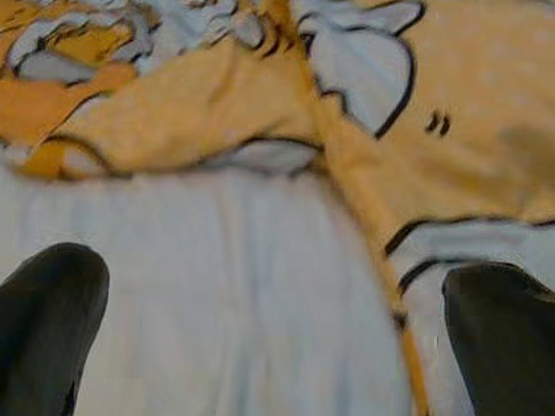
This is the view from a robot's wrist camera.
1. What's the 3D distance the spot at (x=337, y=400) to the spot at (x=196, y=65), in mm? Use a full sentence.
The actual distance between the spot at (x=337, y=400) and the spot at (x=196, y=65) is close to 294 millimetres.
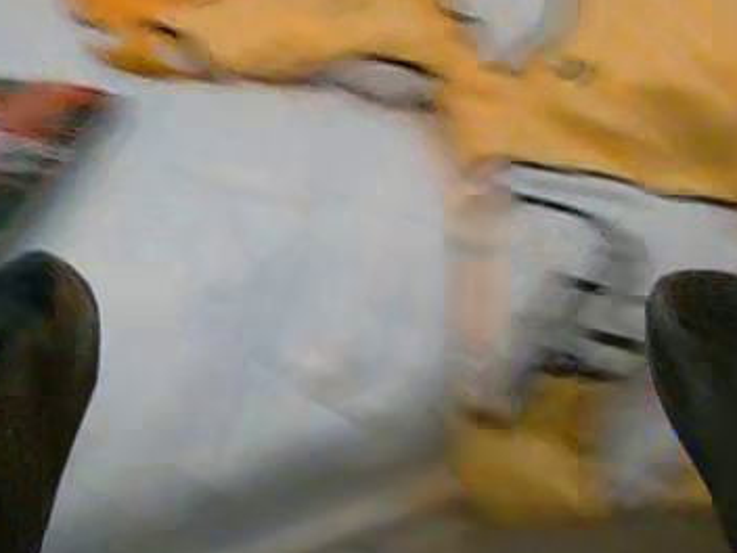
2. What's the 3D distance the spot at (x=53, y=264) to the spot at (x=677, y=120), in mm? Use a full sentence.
The actual distance between the spot at (x=53, y=264) and the spot at (x=677, y=120) is close to 448 millimetres.
